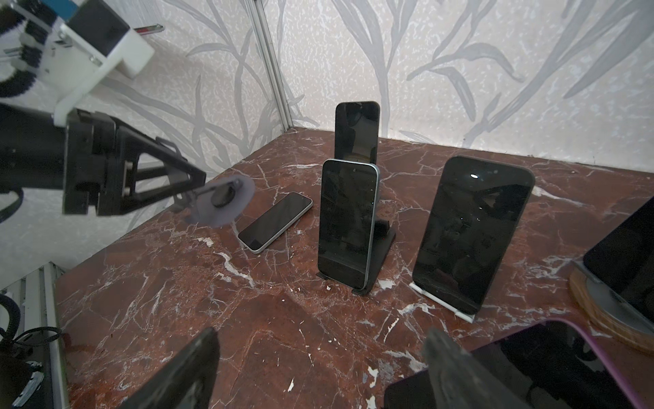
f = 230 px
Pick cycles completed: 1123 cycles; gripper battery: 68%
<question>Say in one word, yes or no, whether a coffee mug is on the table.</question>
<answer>No</answer>
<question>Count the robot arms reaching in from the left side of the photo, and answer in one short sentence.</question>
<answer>There is one robot arm reaching in from the left.</answer>
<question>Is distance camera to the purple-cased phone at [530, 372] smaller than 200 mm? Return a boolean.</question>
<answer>true</answer>
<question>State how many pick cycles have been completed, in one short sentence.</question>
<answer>1123 pick cycles have been completed.</answer>
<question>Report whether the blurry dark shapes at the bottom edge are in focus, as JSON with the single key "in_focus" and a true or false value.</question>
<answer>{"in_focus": false}</answer>
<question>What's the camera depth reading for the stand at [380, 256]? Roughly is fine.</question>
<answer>around 333 mm</answer>
